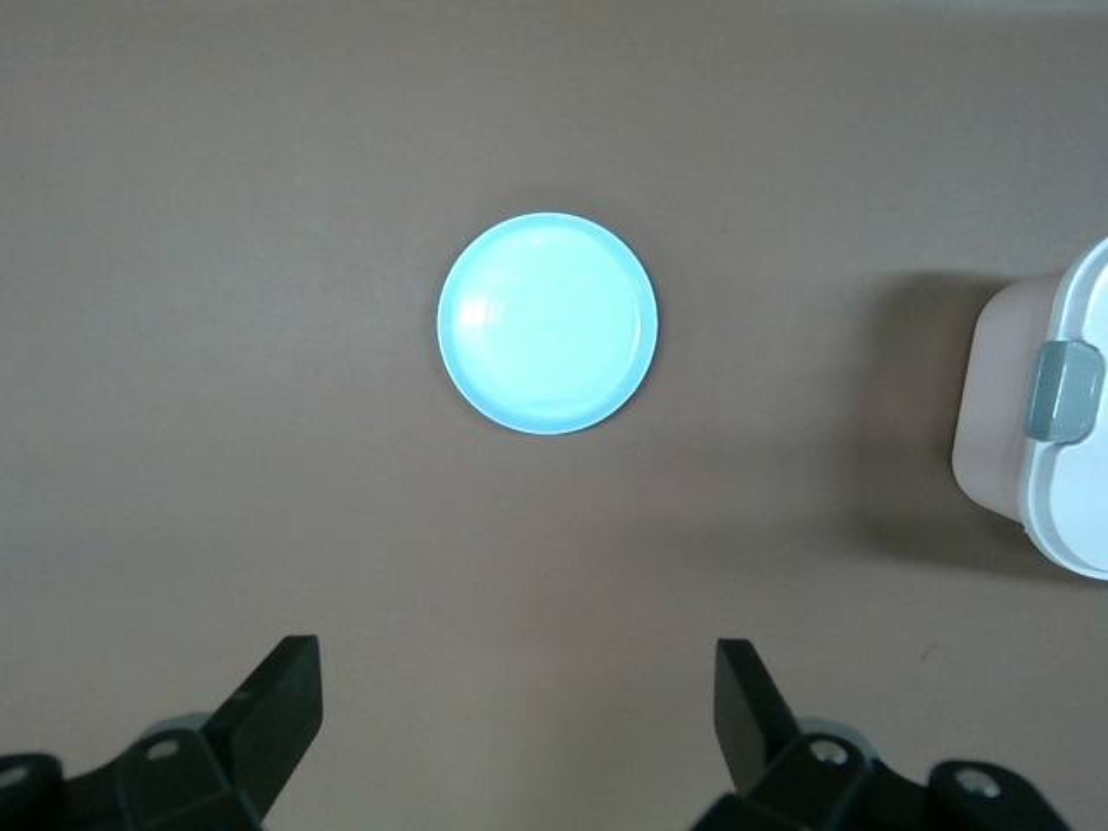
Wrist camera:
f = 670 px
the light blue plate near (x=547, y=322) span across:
0.19 m.
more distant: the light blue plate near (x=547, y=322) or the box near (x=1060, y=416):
The light blue plate.
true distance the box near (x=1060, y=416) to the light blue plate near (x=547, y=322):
0.37 m.
